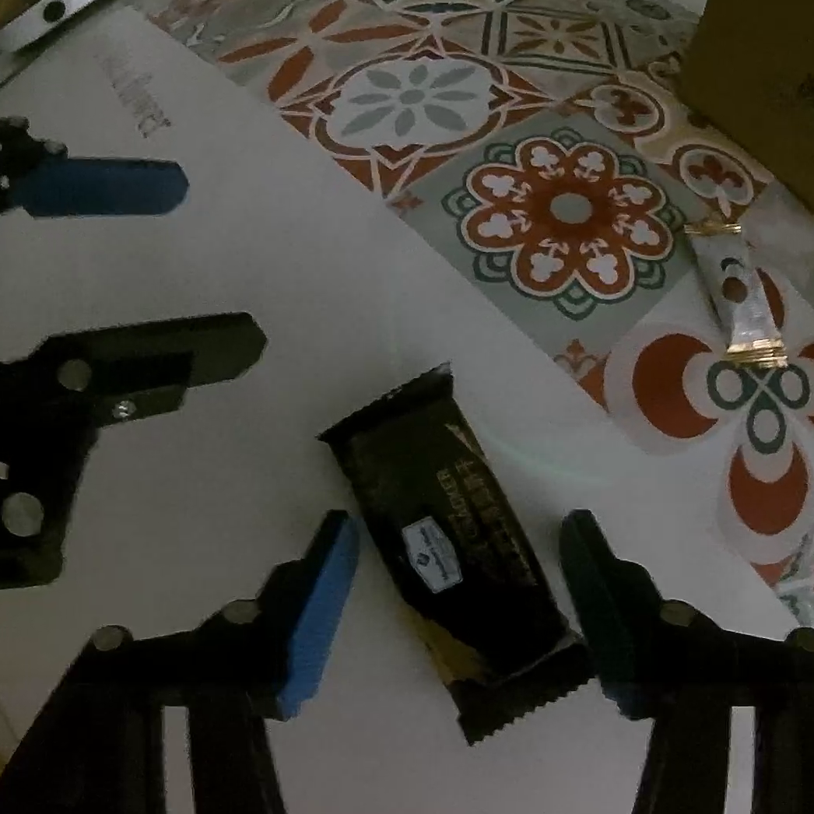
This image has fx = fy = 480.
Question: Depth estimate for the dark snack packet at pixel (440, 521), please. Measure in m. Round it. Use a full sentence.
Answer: The dark snack packet at pixel (440, 521) lies at roughly 0.11 m from the camera.

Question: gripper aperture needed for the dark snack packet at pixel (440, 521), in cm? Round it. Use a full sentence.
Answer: The physical width of the dark snack packet at pixel (440, 521) comes out to 3 cm.

